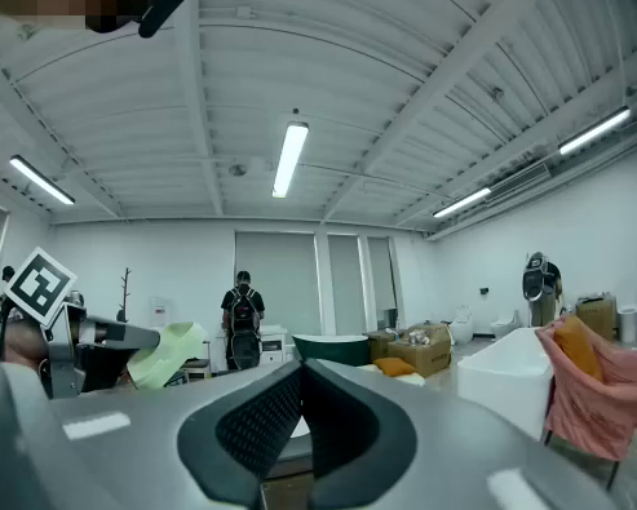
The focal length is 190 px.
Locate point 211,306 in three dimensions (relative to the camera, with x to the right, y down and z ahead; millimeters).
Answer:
(-1745, 843, 2846)

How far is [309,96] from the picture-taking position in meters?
1.49

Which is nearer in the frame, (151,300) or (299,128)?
(299,128)

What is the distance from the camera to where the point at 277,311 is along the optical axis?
3.32 m

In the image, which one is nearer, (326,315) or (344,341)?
(344,341)

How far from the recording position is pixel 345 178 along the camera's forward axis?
2.85m

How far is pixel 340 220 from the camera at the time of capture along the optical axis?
3.86m

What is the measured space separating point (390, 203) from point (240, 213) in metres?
2.83

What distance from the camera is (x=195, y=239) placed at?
3.03m

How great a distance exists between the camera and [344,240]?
4151mm

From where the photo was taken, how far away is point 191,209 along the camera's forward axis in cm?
290.4

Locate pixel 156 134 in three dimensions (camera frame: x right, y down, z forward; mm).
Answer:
(-1643, -1285, 1463)

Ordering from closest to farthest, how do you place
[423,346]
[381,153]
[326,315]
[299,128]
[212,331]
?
[299,128] < [381,153] < [423,346] < [212,331] < [326,315]

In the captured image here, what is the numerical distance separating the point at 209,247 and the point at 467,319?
215.35 inches

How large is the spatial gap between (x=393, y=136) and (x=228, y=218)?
2.94 metres

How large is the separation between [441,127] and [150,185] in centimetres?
386.9

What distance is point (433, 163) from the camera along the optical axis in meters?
2.54
